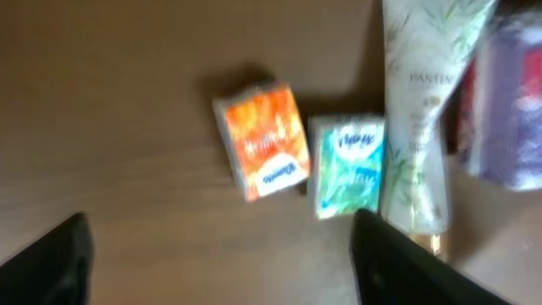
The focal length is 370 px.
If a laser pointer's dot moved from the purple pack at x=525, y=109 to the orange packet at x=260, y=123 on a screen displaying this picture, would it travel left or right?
left
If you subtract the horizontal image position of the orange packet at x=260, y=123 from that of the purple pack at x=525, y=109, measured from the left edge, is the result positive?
yes
